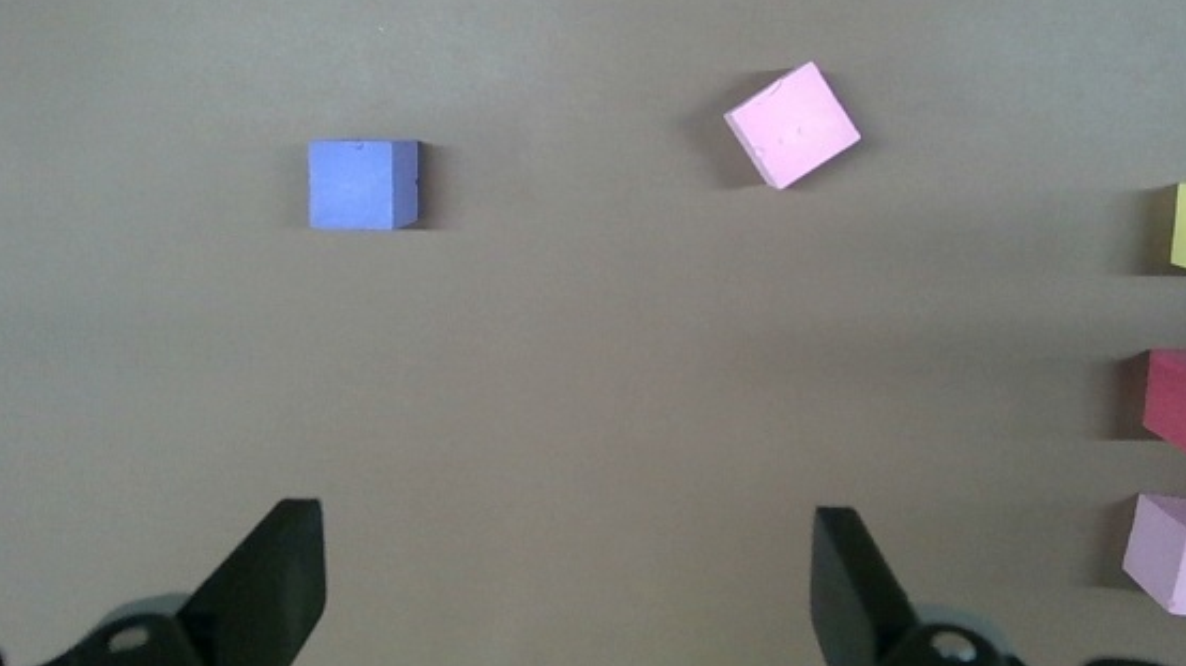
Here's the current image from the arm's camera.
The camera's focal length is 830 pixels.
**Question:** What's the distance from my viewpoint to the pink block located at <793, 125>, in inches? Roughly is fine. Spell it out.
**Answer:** twenty-one inches

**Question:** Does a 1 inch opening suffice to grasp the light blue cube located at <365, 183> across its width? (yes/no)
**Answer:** no

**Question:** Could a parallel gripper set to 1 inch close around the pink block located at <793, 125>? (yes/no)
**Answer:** no

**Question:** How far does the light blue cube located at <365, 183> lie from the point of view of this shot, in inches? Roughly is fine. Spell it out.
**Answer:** twenty-two inches

